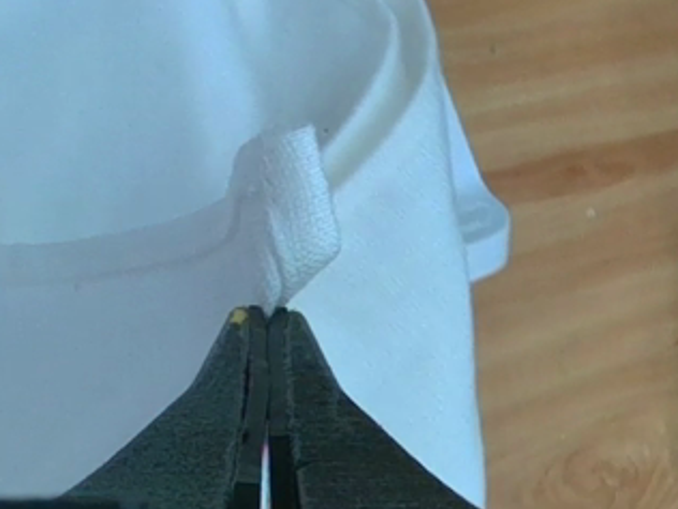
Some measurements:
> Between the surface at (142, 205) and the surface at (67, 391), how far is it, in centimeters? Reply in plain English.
~6.0 centimetres
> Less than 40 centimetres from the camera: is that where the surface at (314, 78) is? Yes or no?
Yes.
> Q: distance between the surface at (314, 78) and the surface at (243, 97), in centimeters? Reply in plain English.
Roughly 2.2 centimetres in a straight line.
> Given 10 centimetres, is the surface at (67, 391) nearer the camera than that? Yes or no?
No.
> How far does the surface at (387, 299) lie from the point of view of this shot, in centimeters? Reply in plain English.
About 24.5 centimetres.
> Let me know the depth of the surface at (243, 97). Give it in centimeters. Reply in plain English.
I'd estimate 25.7 centimetres.
